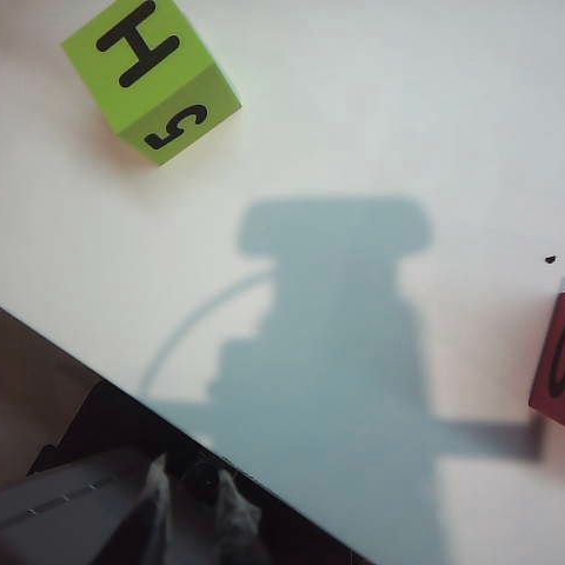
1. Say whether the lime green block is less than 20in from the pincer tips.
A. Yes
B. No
A.
